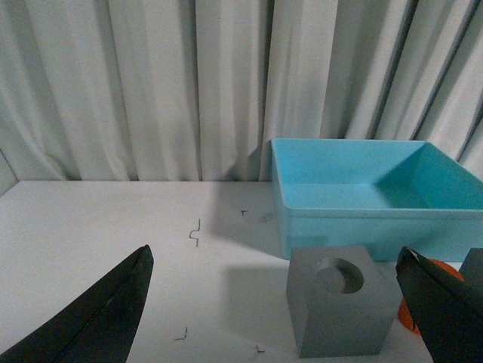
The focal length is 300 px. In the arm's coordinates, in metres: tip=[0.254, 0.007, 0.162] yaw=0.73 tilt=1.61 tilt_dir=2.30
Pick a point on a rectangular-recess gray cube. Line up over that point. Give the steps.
Rectangular-recess gray cube: at (343, 302)
Where the gripper would land: below the picture
Error right in the picture ≈ 0.096 m
Error up in the picture ≈ 0.126 m
Picture right, in the arm's axes = (cos(yaw), sin(yaw)) = (cos(0.73), sin(0.73)) = (0.745, 0.667)
Picture up, in the arm's axes = (-sin(yaw), cos(yaw)) = (-0.667, 0.745)
Move = error right × picture right + error up × picture up = 0.096 × (0.745, 0.667) + 0.126 × (-0.667, 0.745) = (-0.013, 0.158) m
Goal = tip + move = (0.254, 0.007) + (-0.013, 0.158) = (0.241, 0.165) m
Length of the move = √((-0.013)² + 0.158²) = 0.159 m
Lined up before moving (within 0.02 m)? 0.159 ≥ 0.02, so no
